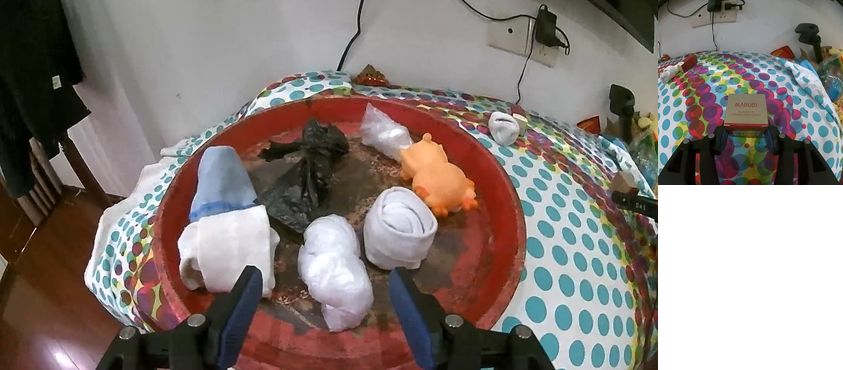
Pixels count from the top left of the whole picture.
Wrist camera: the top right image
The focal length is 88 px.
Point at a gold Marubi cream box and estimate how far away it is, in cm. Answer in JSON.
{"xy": [746, 109], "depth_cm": 9.5}
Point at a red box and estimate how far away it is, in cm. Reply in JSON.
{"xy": [689, 63], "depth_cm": 19.7}
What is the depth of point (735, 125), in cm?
8.4
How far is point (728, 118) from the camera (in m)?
0.089
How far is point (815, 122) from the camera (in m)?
0.124
